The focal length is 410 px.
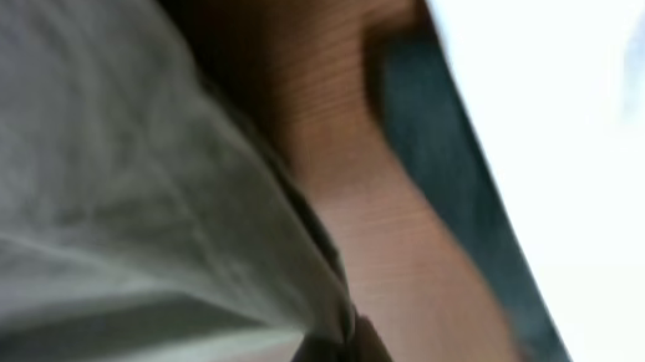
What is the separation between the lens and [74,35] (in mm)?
101

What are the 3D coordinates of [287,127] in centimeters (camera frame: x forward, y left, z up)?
(10.5, 0.9, 1.4)

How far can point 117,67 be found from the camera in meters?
0.10

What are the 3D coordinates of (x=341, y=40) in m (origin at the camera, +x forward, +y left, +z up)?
(0.087, -0.004, 0.030)

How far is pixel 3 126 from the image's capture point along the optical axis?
121 mm

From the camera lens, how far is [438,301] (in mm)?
132

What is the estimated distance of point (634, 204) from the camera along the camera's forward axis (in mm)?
83

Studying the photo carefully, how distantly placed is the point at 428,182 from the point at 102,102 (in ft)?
0.29

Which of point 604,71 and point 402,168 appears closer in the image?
point 604,71

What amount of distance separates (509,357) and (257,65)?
0.431ft

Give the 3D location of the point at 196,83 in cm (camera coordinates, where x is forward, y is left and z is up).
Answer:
(10.2, 3.1, 2.4)

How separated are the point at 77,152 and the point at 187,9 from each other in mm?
58

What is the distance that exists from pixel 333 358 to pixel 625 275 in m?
0.07

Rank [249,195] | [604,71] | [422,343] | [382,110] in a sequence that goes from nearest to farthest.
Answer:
[604,71] → [382,110] → [249,195] → [422,343]

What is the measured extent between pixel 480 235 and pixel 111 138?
10.3 cm

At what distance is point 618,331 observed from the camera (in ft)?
0.34

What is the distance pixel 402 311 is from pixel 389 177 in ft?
0.19

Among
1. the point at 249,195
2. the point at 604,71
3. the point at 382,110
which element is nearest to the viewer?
the point at 604,71

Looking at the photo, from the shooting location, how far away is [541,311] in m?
0.11

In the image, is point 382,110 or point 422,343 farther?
point 422,343

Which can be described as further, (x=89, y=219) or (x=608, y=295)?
(x=89, y=219)

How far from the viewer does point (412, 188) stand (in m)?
0.11

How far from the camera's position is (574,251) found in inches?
3.67
